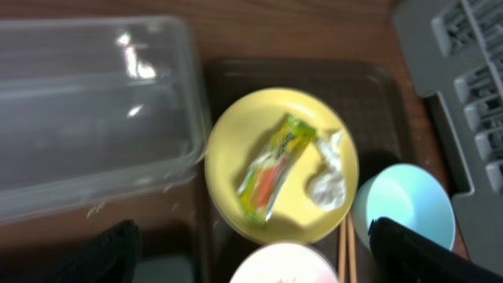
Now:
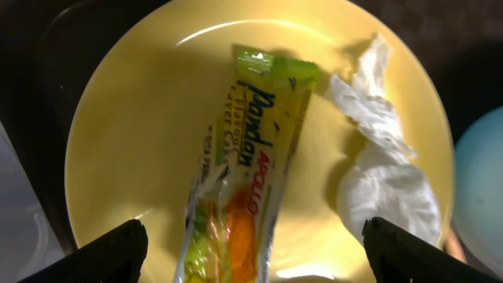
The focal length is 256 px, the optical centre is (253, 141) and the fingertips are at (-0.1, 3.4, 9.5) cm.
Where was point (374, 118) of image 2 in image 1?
[331, 158]
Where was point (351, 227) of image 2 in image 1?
[312, 198]
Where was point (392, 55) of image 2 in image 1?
[344, 139]
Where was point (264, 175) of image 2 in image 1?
[282, 166]
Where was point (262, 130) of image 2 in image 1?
[287, 148]
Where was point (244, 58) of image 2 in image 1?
[288, 118]
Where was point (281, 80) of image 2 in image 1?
[300, 131]
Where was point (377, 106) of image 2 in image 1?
[334, 154]
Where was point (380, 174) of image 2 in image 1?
[328, 177]
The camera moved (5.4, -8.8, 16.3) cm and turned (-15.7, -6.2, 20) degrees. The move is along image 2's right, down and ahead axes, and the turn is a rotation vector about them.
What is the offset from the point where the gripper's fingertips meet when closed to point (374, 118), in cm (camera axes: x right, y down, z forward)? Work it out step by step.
Same point in image 1: (331, 158)
Lens distortion: small
With the camera's turn undone = (331, 158) rotated by (15.7, 6.2, -20) degrees = (354, 52)
Disparity in y = 52 − 118 = -66 px
Pixels from centre = 52 − 141 = -89 px
Depth = (focal length × move down − pixels from centre × move ahead) / disparity = (256 × (-8.8) − (-89) × 16.3) / (-66) = (-2252.8 − (-1450.7)) / (-66) = -802.1 / (-66) = 12.2 cm
Right of the camera = (x − centre x) × depth / focal length = (374 − 253) × 12.2 / 256 = 5.8 cm
Down from the camera = (y − centre y) × depth / focal length = (118 − 141) × 12.2 / 256 = -1.1 cm
Offset = (right, down, depth) − fingertips = (5.8, -1.1, 12.2) − (-0.1, 3.4, 9.5) = (5.9, -4.5, 2.7) cm
Would closing now pinch that exact spot? no
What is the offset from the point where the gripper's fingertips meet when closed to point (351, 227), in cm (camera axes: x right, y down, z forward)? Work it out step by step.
Same point in image 1: (312, 198)
Lens distortion: small
With the camera's turn undone = (312, 198) rotated by (15.7, 6.2, -20) degrees = (345, 100)
Disparity in y = 100 − 227 = -127 px
Pixels from centre = 100 − 141 = -41 px
Depth = (focal length × move down − pixels from centre × move ahead) / disparity = (256 × (-8.8) − (-41) × 16.3) / (-127) = (-2252.8 − (-668.3)) / (-127) = -1584.5 / (-127) = 12.5 cm
Right of the camera = (x − centre x) × depth / focal length = (351 − 253) × 12.5 / 256 = 4.8 cm
Down from the camera = (y − centre y) × depth / focal length = (227 − 141) × 12.5 / 256 = 4.2 cm
Offset = (right, down, depth) − fingertips = (4.8, 4.2, 12.5) − (-0.1, 3.4, 9.5) = (4.9, 0.8, 3.0) cm
Would closing now pinch that exact spot? no
